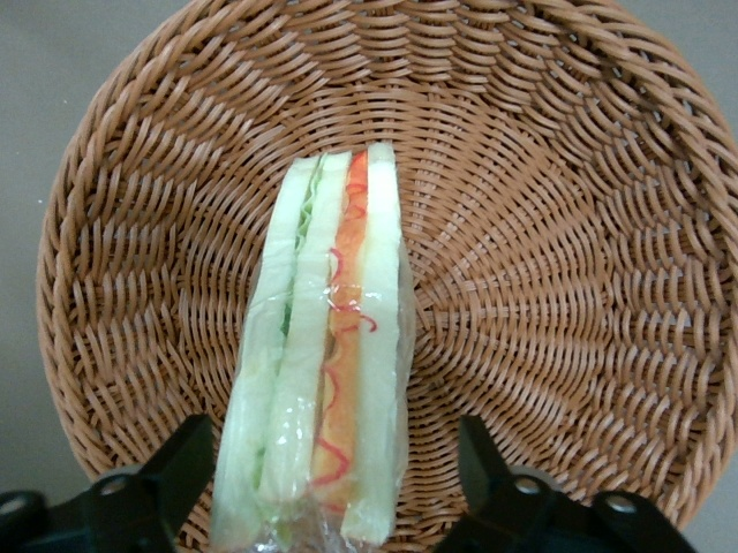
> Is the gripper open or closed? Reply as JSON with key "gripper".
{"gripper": "open"}
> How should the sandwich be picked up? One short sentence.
Grip it gently by its sides so the soft bread isn't crushed.
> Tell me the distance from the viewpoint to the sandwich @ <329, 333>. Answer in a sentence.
The camera is separated from the sandwich @ <329, 333> by 13.5 centimeters.
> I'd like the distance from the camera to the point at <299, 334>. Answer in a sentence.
The z-distance from the camera to the point at <299, 334> is 13.6 centimeters.
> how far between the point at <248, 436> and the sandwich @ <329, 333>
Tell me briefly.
Straight-line distance, the point at <248, 436> to the sandwich @ <329, 333>: 3.6 centimeters.
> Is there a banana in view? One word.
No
